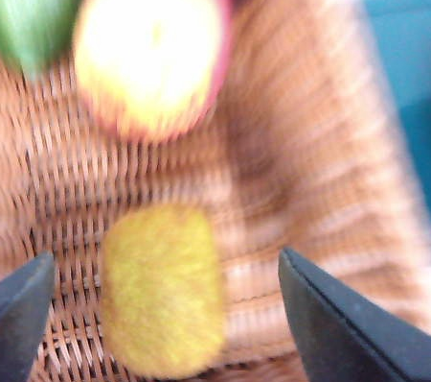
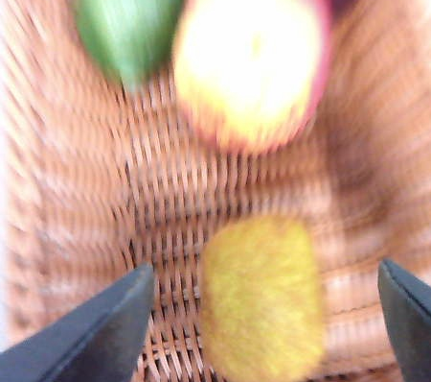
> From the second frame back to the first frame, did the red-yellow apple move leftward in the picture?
Yes
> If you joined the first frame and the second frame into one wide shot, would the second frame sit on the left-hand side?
Yes
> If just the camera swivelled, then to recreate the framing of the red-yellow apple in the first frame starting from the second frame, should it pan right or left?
Right
